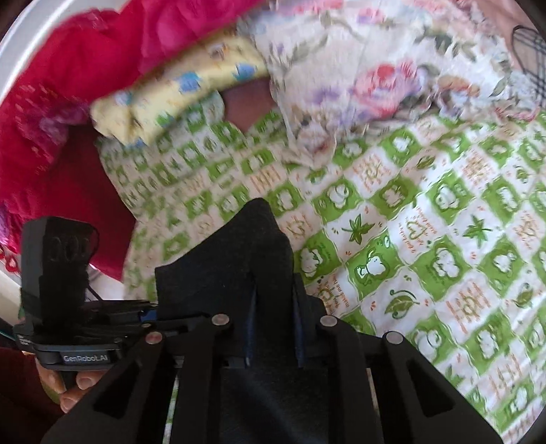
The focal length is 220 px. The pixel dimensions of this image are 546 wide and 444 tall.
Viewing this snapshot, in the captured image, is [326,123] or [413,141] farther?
[326,123]

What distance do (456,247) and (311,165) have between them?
0.171 meters

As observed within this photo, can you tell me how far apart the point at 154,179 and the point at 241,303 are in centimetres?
36.5

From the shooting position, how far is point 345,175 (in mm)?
205

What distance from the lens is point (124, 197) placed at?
40.9 centimetres

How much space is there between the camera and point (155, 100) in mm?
236

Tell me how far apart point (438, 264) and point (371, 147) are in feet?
0.440

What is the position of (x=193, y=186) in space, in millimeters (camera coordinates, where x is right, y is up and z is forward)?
(-120, 53, 313)

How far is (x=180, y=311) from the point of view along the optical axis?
0.145 m

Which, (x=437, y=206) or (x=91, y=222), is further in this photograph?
(x=91, y=222)

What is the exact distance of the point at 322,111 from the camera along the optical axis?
0.224 metres

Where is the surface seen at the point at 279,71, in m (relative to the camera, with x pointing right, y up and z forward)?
(0.009, 0.190, 0.228)

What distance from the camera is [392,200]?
0.569ft

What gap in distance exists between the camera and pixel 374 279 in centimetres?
15.6

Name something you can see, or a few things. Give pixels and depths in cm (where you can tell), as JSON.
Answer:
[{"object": "yellow patterned cloth", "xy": [182, 91], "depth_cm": 23.9}, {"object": "bedsheet", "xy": [434, 237], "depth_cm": 14.5}, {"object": "black pants", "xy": [246, 258]}]

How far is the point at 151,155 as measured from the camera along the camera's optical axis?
346mm

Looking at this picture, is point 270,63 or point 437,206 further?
point 270,63

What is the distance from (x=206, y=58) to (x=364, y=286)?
0.336m
